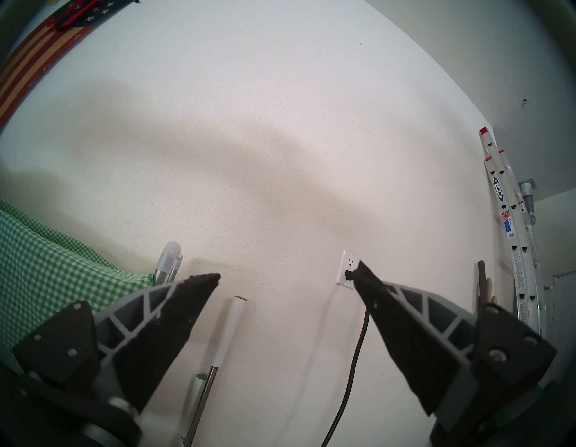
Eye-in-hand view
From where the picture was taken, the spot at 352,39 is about 105.1 cm away.
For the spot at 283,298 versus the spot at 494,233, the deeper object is the spot at 494,233.
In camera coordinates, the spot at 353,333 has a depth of 63.5 cm.
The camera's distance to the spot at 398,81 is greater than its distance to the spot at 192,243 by 60.2 cm.
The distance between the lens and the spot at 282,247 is 60.9 cm.
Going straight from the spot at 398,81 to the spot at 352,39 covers 34.3 cm.
